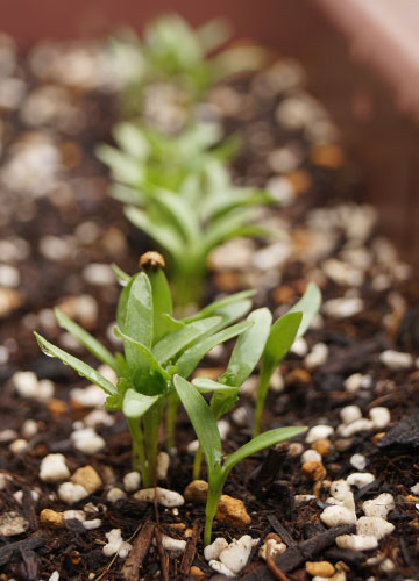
Give an estimate of the overall length of the green leaf seen at 200,422. (Unit: cm)
-> 1.5 centimetres.
how far away is the pale green stem seen at 139,450 from the camera in this shot
A) 16.5 centimetres
B) 9.9 centimetres
C) 5.9 centimetres
-> A
please estimate depth for the tan pebble seen at 232,511
A) 15.8 centimetres
B) 10.9 centimetres
-> A
Ignore everything else; how wide is the young sprout seen at 151,352?
A) 2.3 centimetres
B) 4.7 centimetres
-> A
will need to grip the green leaf seen at 200,422, how wide is it
(Unit: cm)
-> 0.3 centimetres.
